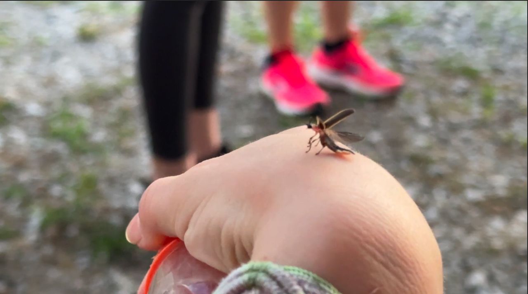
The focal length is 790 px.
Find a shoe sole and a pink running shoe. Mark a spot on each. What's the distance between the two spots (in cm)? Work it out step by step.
Shoe sole: pixel (348, 84), depth ≈ 185.0 cm
Pink running shoe: pixel (354, 71), depth ≈ 184.1 cm
Gap in the image plane ≈ 3.1 cm
Depth gap = 185.0 − 184.1 = 0.9 cm
Total distance = √(gap in the image plane² + depth gap²) = √(3.1² + 0.9²) = 3.2 cm
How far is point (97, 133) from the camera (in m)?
1.66
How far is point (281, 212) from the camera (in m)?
0.80
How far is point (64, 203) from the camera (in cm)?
146.4
